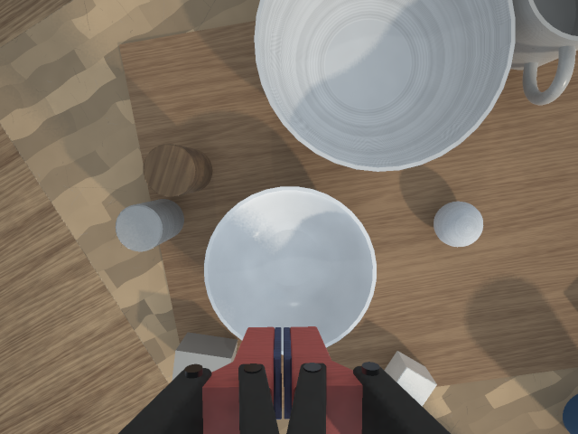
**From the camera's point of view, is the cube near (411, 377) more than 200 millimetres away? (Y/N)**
Y

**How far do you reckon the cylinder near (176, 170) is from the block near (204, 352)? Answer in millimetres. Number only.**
162

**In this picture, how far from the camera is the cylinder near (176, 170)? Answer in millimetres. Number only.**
290

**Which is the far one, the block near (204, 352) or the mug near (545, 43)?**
block

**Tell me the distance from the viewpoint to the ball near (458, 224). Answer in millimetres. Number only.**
315

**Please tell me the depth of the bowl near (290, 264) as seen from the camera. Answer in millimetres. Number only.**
357

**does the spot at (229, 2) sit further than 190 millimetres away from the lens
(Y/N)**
Y

